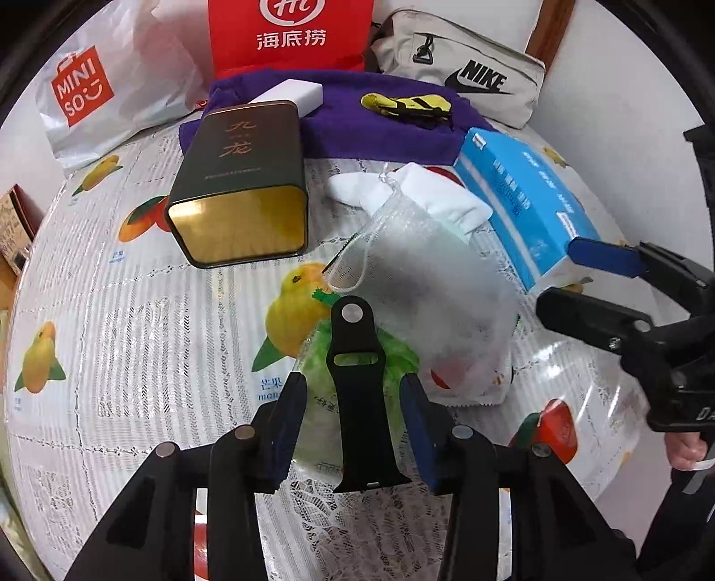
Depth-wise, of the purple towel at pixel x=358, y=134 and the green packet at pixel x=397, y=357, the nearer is the green packet.
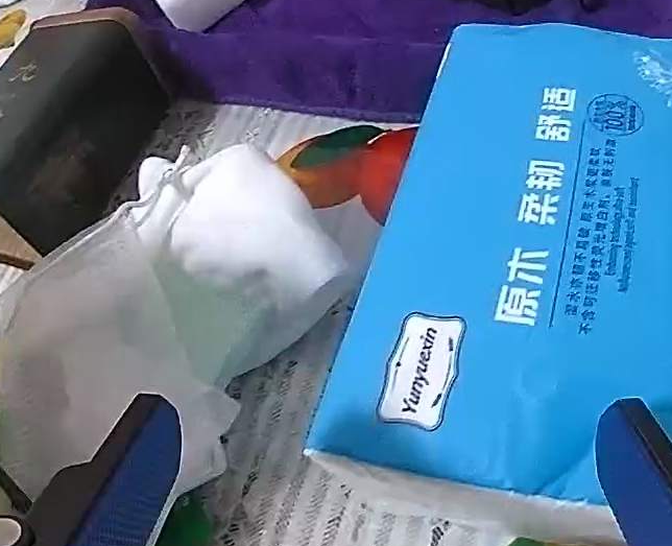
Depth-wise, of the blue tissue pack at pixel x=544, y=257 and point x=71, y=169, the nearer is the blue tissue pack at pixel x=544, y=257.
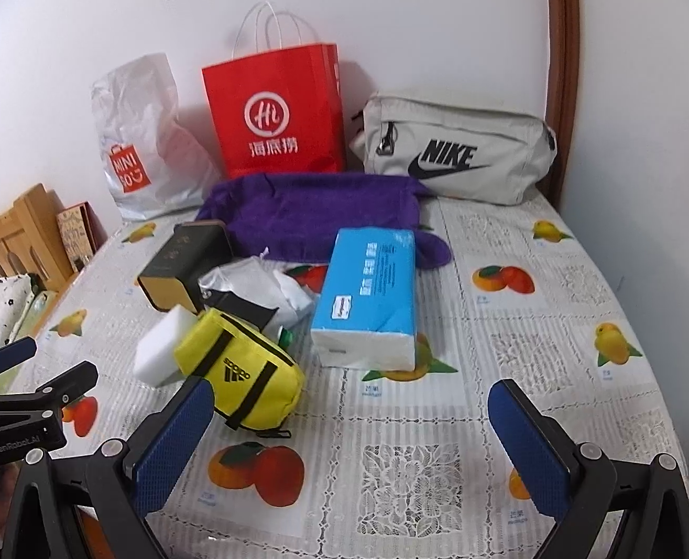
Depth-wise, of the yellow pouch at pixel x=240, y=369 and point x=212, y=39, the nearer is the yellow pouch at pixel x=240, y=369.
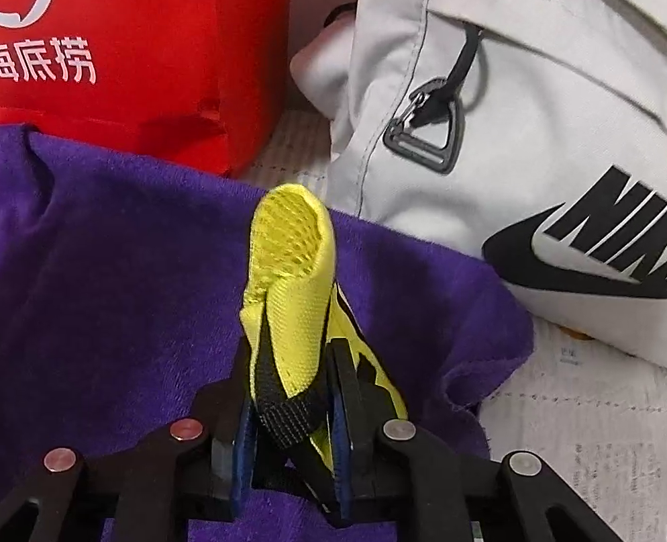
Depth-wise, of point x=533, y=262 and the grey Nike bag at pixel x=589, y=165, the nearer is the grey Nike bag at pixel x=589, y=165.
